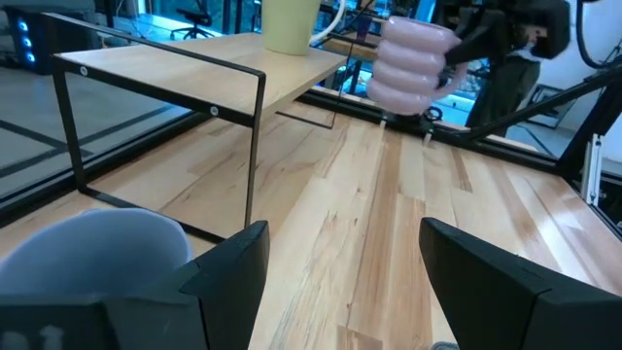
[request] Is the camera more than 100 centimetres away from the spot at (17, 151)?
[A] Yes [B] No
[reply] A
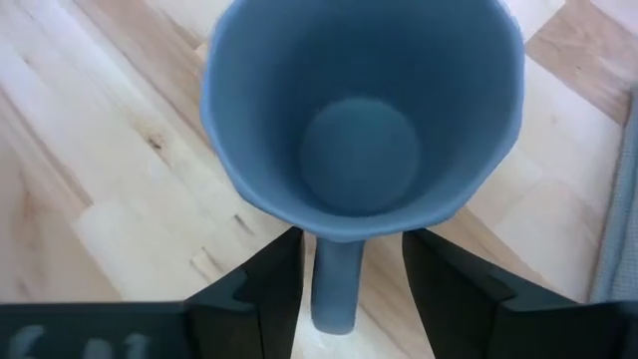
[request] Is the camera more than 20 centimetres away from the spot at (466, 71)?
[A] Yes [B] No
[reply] B
